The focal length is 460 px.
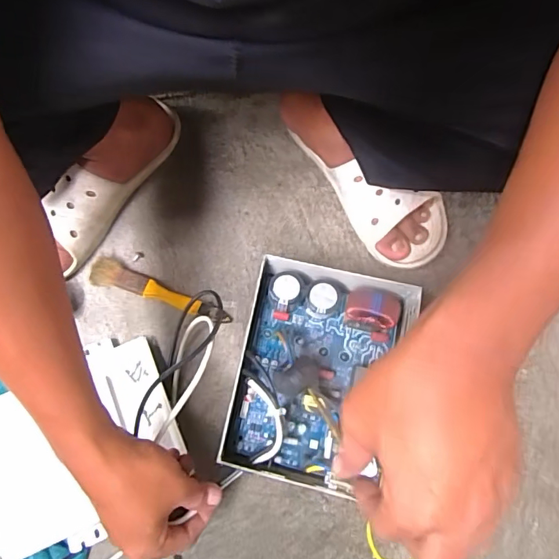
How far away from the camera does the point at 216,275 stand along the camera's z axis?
0.545 meters

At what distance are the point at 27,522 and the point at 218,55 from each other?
17.93 inches

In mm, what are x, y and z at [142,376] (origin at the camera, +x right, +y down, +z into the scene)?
(-154, 107, 498)

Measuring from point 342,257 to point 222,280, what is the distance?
5.79 inches

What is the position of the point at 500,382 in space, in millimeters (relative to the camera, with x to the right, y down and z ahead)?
(112, 52, 257)

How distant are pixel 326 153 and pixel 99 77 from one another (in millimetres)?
302

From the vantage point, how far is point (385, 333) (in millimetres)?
491

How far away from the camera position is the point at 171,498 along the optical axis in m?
0.357

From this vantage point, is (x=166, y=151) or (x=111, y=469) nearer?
(x=111, y=469)

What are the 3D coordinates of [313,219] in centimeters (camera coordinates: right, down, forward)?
(3.9, -7.6, 57.9)

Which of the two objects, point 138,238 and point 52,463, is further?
point 138,238

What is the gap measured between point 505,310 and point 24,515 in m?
0.460

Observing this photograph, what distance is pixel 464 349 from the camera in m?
0.253

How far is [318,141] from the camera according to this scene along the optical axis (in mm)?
531

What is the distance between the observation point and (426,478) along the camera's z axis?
256mm

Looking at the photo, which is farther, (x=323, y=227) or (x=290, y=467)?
(x=323, y=227)

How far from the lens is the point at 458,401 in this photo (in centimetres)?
25.7

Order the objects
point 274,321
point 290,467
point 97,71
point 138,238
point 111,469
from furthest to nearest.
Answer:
point 138,238 → point 274,321 → point 290,467 → point 111,469 → point 97,71

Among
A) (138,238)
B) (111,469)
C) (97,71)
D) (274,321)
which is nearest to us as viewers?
(97,71)

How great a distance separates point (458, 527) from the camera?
25.6 cm

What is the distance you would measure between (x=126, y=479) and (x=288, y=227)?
1.134 ft

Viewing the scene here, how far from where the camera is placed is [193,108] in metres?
0.612
